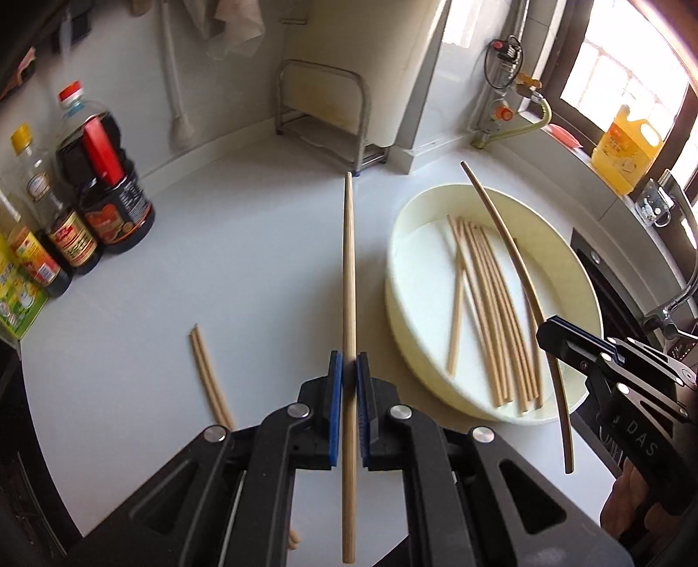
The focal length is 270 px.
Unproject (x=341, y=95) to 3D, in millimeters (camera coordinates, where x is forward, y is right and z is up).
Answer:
(311, -10, 285)

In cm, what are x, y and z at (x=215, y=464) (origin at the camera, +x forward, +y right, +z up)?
(5.3, -3.5, -4.5)

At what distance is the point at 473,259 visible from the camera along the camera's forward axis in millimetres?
304

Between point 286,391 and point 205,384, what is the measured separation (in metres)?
0.08

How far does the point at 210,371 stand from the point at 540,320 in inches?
10.75

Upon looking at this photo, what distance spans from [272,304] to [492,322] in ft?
0.77

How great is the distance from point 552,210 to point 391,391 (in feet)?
2.04

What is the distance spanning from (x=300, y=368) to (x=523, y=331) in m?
0.25

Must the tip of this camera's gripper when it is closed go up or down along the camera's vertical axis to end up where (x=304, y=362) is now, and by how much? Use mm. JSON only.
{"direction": "down", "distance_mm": 32}

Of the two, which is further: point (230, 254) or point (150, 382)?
point (230, 254)

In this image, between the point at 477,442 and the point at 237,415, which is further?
the point at 237,415

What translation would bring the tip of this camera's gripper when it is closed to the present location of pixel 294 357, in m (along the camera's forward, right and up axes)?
(0.118, -0.051, -0.028)

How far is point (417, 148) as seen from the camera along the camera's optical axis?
15.93 inches

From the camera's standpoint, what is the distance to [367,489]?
0.19 metres

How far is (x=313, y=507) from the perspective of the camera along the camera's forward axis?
177mm

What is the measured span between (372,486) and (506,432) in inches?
6.08

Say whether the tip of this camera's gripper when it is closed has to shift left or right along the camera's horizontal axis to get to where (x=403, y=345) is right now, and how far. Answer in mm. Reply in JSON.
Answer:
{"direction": "right", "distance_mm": 48}

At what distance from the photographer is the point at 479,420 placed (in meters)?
0.23

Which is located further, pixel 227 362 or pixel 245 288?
pixel 245 288

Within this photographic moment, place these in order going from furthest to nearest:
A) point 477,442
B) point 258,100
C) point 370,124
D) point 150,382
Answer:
point 258,100 > point 370,124 > point 150,382 > point 477,442

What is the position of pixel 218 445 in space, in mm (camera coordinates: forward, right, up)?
(60, -37, -43)

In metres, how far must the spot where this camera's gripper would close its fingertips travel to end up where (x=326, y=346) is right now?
0.13

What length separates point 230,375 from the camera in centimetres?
23.0

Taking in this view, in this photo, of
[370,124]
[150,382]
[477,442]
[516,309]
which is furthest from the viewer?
[370,124]

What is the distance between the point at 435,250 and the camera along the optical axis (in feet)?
0.99

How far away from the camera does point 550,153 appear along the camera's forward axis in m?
0.43

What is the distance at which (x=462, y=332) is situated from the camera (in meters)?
0.25
